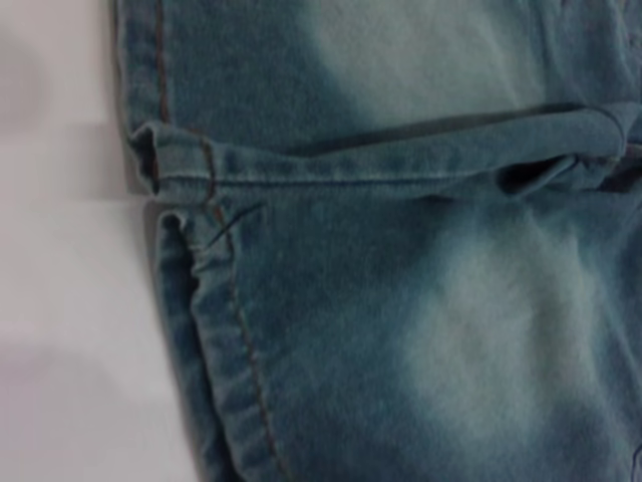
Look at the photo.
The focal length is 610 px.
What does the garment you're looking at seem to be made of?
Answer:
It seems to be made of denim.
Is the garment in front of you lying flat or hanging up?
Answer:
Lying flat, slightly rumpled
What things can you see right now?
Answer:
I can see a piece of faded blue clothing with two legs, lying on a white surface.
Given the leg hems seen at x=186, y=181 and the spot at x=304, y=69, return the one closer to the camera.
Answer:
The leg hems seen at x=186, y=181
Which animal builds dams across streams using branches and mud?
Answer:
Beavers build dams across streams using branches and mud.
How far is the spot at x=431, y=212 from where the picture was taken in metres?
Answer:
0.275 m
